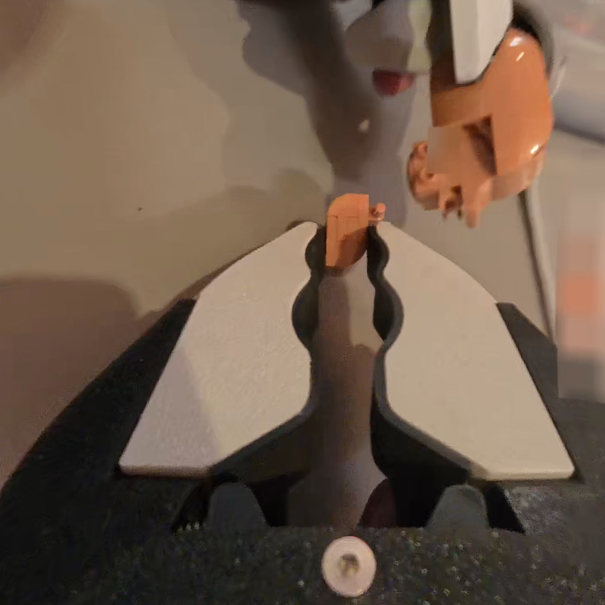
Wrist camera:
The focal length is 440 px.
What's the camera's distance to the surface at <174, 463>, in m? Just the number.
=> 0.068
What's the camera's distance to the surface at <226, 147>, in m? Just the number.
=> 0.172
What's the camera's distance to the surface at <528, 472>, in m? Just the number.
=> 0.063
What's the camera's distance to the surface at <603, 61>, in m? Just the number.
=> 0.208
What's the camera's distance to the surface at <333, 182>, in m? Just the number.
=> 0.183
What's the camera's distance to the surface at <3, 11>, in m? Just the number.
=> 0.158
What is the direct line distance between the surface at <226, 147> and the surface at <603, 61>, in m? Just the number.
=> 0.203
